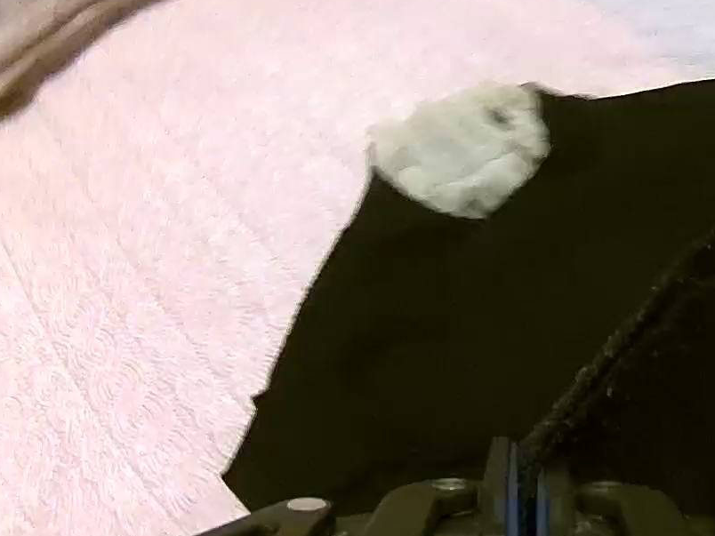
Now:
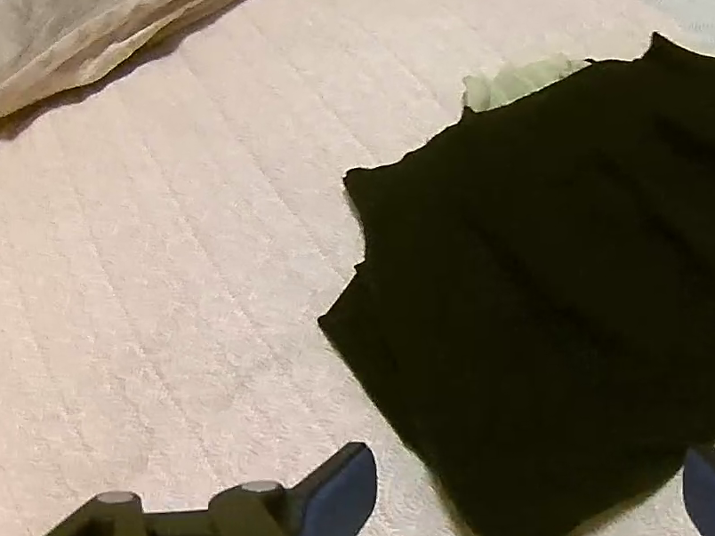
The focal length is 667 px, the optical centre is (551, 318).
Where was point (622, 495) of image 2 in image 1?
out of view
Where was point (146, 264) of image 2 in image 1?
[17, 407]
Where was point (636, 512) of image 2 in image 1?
out of view
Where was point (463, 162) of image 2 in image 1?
[377, 248]
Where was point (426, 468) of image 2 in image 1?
out of view
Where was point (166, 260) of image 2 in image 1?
[38, 401]
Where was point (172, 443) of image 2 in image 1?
out of view
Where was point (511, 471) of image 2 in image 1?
out of view
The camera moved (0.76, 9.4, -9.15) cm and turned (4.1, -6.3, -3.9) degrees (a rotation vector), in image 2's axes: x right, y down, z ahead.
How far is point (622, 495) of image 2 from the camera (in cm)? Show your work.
In image 1: out of view, so can't triangulate
Estimated depth ≈ 35.4 cm
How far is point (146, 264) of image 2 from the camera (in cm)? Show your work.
In image 1: (17, 407)
Lens distortion: too large to triangulate
Estimated depth ≈ 41.9 cm
